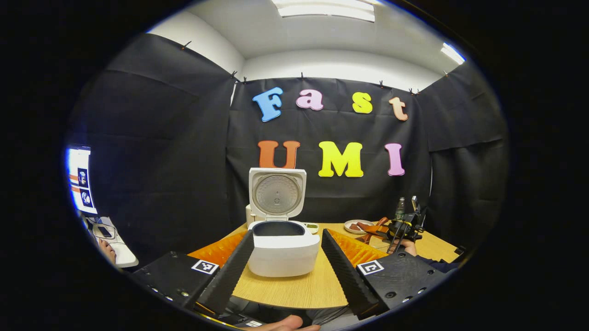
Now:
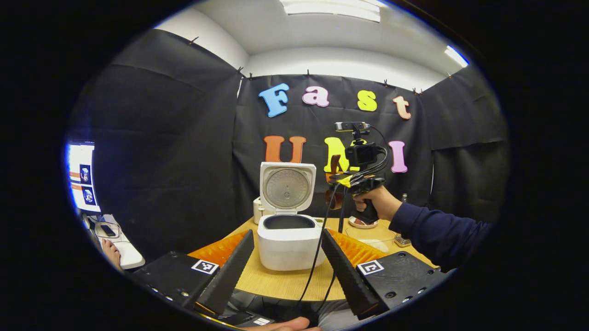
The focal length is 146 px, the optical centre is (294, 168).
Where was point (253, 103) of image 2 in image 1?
[247, 107]
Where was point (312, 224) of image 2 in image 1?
[302, 231]
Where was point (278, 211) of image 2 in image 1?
[269, 217]
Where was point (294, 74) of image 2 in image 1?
[288, 77]
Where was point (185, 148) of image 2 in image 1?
[178, 153]
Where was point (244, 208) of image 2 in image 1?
[238, 213]
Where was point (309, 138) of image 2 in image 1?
[303, 142]
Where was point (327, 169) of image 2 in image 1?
[322, 173]
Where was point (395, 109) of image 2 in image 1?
[391, 110]
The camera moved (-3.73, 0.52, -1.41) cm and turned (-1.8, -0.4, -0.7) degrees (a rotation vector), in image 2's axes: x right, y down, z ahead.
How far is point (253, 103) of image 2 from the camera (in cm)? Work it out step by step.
Match in image 1: (247, 107)
Lens distortion: too large to triangulate
Estimated depth ≈ 107.4 cm
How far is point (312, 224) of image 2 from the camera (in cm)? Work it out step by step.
Match in image 1: (302, 231)
Lens distortion: too large to triangulate
Estimated depth ≈ 52.7 cm
